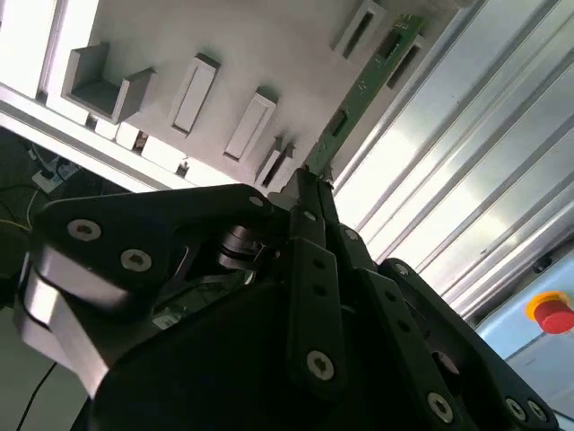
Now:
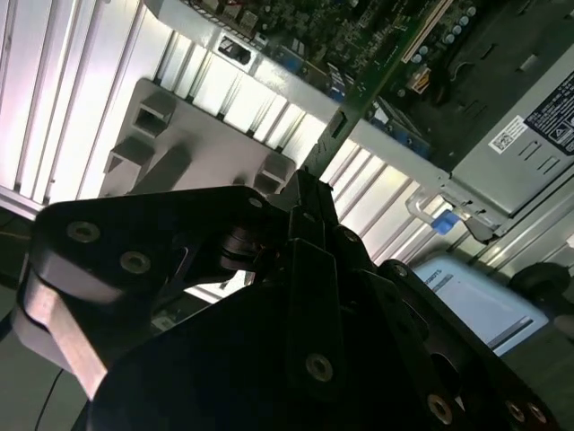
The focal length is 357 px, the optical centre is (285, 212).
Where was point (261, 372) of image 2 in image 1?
on the gripper
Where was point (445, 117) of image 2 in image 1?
out of view
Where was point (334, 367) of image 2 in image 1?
on the gripper
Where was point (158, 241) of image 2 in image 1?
on the gripper
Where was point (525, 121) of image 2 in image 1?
out of view
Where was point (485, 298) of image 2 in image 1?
out of view
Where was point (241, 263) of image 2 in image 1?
on the gripper
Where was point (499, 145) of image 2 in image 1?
out of view
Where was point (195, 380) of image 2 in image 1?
on the gripper
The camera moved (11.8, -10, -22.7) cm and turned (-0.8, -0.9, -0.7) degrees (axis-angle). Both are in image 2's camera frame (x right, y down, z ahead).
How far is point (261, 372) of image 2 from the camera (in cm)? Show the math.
Same point in image 1: it moves with the camera, so can't triangulate
Depth: about 6.6 cm
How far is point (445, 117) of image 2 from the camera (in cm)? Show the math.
Same point in image 1: out of view, so can't triangulate
Depth: about 30.5 cm
